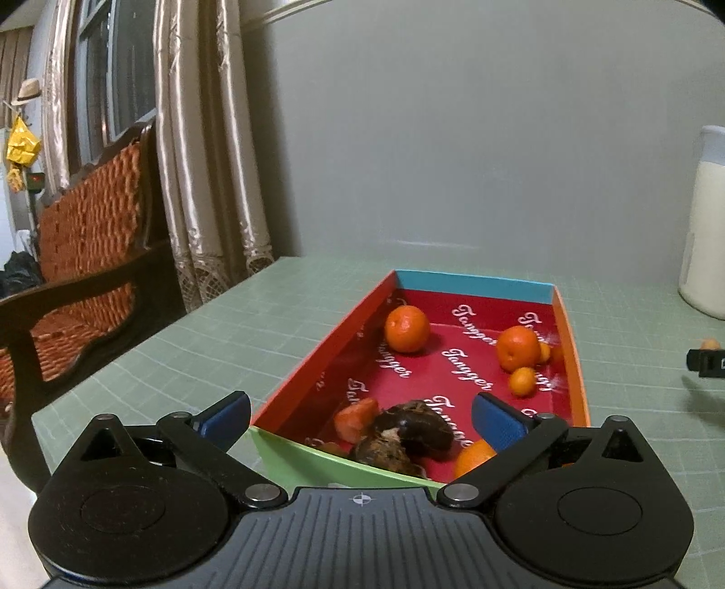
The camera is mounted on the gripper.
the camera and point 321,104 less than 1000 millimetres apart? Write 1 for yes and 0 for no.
1
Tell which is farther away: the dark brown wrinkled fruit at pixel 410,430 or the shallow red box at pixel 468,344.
shallow red box
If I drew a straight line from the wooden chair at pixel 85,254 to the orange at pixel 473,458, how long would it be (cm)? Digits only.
125.0
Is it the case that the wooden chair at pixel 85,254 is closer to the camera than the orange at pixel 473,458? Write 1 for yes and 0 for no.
0
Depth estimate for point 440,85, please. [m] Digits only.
0.461
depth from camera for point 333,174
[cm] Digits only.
61.7
